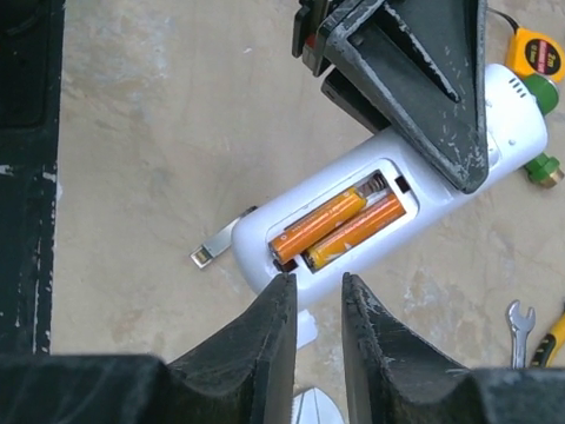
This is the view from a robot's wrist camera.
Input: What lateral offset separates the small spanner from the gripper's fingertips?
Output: 6.3 inches to the right
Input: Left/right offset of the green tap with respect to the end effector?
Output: 7.5 inches to the right
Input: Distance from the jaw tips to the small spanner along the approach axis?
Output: 4.9 inches
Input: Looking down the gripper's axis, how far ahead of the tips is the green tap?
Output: 9.3 inches
